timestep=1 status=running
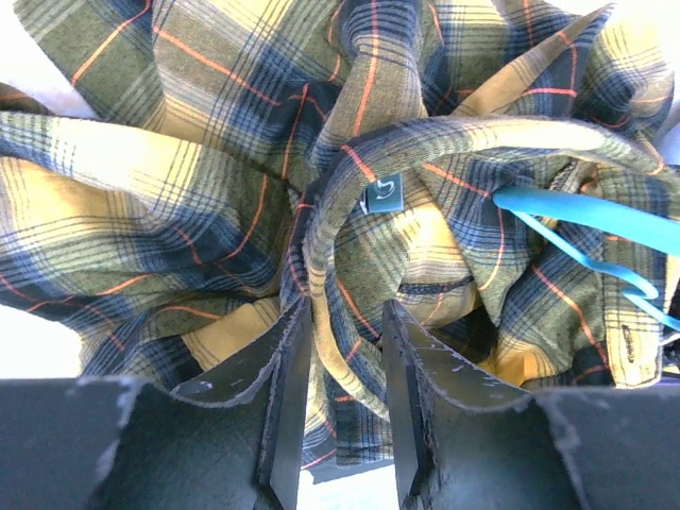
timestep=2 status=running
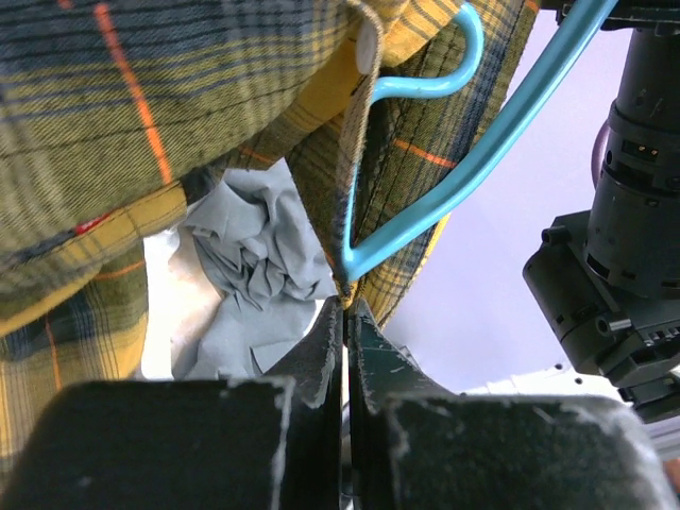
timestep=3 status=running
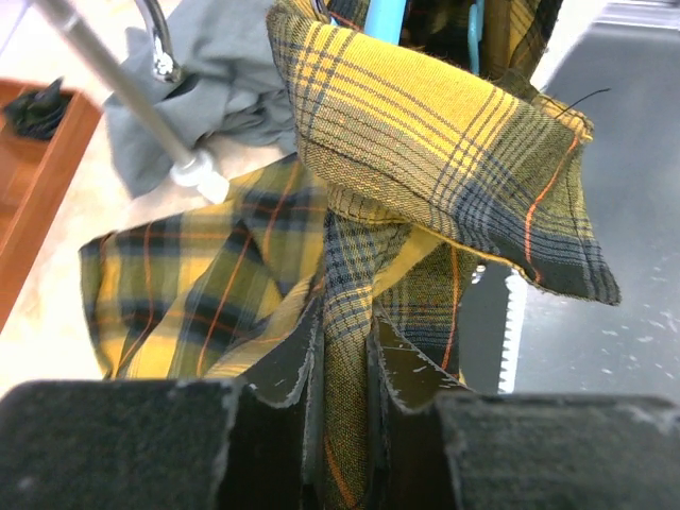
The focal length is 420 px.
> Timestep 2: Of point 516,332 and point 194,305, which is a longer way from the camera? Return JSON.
{"result": "point 516,332"}
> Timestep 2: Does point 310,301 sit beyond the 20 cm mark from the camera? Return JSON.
{"result": true}
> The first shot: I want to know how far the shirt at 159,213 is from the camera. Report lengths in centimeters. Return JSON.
{"result_cm": 19.0}
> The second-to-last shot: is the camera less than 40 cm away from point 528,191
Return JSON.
{"result": false}
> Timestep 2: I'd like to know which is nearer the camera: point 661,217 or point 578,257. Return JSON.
{"result": "point 661,217"}
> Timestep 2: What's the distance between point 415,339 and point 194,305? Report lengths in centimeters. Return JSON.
{"result_cm": 43.8}
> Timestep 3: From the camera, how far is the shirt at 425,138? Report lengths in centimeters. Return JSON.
{"result_cm": 9.8}
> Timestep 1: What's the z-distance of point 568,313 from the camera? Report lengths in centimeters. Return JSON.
{"result_cm": 21.4}
